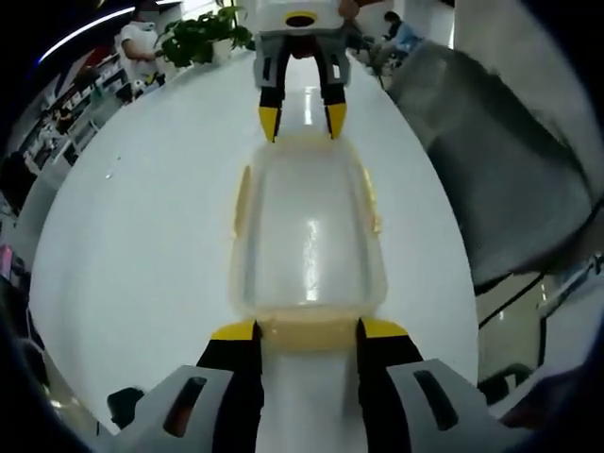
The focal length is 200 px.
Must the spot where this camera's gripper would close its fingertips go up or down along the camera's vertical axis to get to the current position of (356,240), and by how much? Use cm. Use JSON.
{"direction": "up", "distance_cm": 3.9}

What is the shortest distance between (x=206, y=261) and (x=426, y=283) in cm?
20.9

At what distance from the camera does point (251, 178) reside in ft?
0.71

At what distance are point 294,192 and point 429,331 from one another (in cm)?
19.1

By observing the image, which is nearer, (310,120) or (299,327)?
(299,327)

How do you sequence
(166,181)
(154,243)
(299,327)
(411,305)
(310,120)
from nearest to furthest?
(299,327)
(411,305)
(154,243)
(166,181)
(310,120)

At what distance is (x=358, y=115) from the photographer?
0.943ft

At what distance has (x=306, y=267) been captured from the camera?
0.555 feet

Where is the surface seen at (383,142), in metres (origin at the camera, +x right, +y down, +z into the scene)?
(0.108, -0.119, 0.252)

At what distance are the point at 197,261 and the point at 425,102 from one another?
446 millimetres

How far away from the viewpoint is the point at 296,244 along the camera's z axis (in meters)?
0.18

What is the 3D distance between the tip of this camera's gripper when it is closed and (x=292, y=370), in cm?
6.3

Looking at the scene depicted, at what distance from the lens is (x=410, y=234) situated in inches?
7.21

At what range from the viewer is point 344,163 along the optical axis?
225 mm

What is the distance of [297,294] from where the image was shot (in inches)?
6.22

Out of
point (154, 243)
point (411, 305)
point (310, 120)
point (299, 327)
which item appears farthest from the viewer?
point (310, 120)

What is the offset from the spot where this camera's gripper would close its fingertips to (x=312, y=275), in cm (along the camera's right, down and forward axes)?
(0.7, -1.0, 4.2)

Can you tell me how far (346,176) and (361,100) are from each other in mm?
221

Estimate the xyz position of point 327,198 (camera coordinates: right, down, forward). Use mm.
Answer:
(21, -29, 201)

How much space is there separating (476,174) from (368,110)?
209mm

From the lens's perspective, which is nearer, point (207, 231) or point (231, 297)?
point (231, 297)

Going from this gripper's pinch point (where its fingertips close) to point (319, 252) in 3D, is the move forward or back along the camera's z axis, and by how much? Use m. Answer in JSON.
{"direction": "forward", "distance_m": 0.051}

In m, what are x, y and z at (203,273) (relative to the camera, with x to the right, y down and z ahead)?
(-0.097, 0.043, 0.166)

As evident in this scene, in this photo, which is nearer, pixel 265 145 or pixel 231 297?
pixel 231 297

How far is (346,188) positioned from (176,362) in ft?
0.81

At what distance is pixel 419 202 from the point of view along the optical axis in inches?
7.95

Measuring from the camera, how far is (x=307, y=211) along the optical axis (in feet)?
0.64
